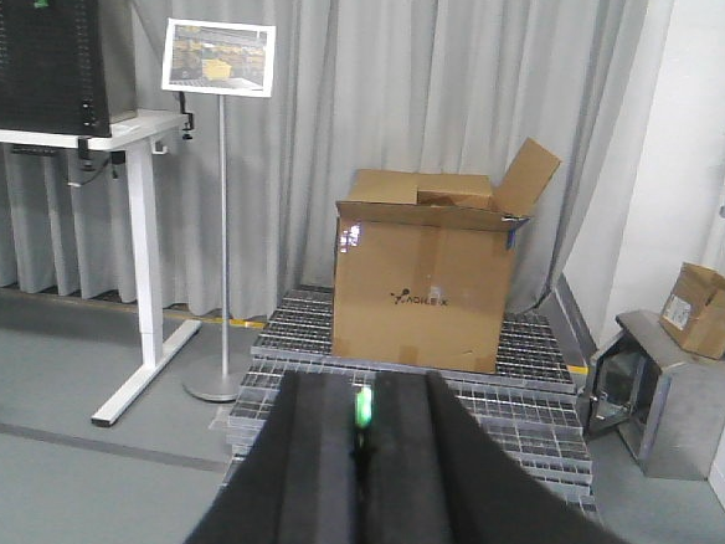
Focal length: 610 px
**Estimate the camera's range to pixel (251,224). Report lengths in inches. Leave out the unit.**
90.2

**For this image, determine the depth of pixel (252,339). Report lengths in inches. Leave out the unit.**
90.5

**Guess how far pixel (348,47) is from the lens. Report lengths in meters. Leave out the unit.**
2.086

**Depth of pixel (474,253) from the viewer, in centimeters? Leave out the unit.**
166.8

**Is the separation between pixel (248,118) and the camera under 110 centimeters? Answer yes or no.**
no

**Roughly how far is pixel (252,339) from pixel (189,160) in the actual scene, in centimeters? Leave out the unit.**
69.9

